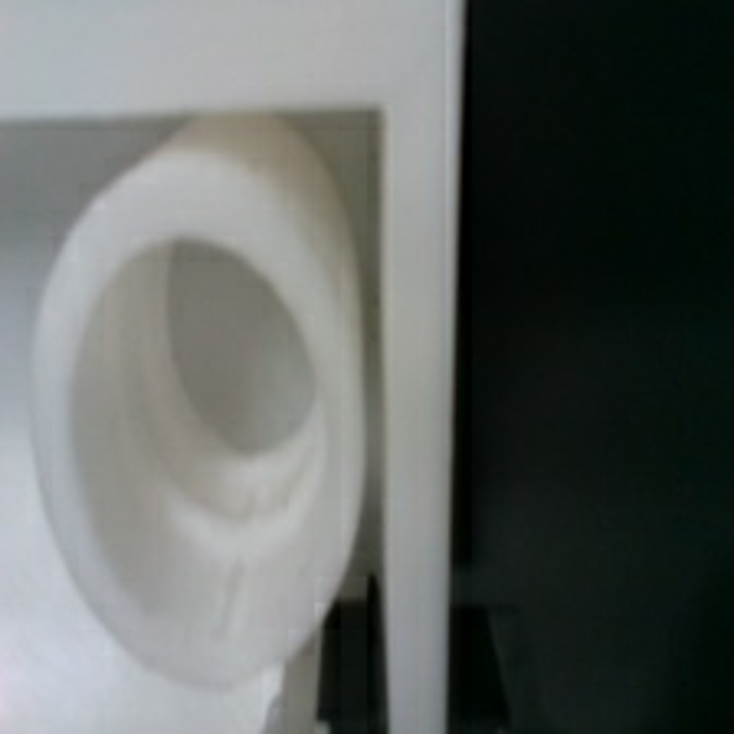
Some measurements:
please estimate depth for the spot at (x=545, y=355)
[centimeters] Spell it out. ten centimetres
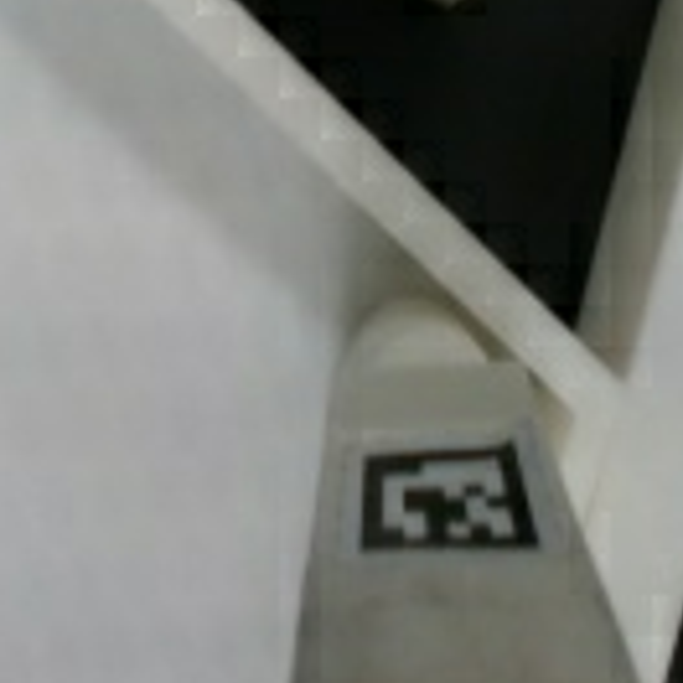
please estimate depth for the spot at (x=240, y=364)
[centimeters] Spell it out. sixteen centimetres
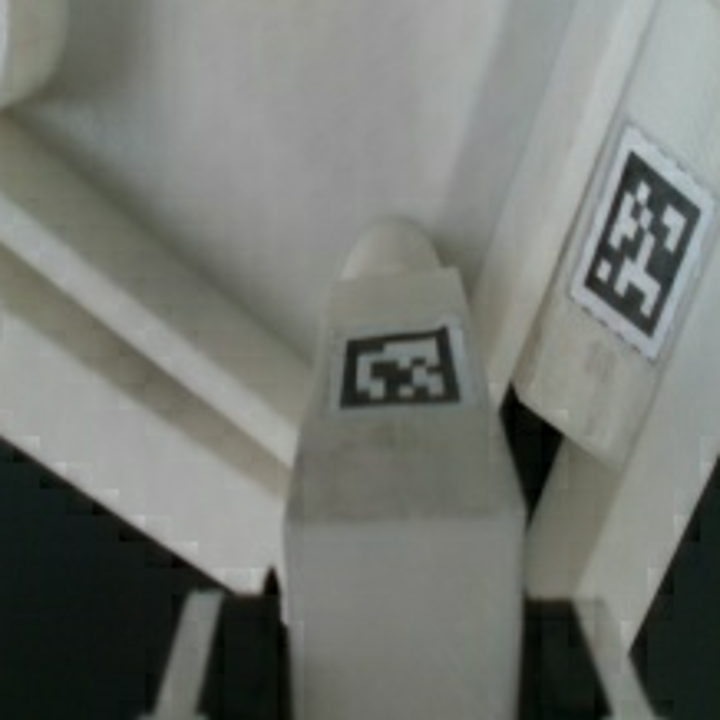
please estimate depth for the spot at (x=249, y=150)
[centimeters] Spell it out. fourteen centimetres
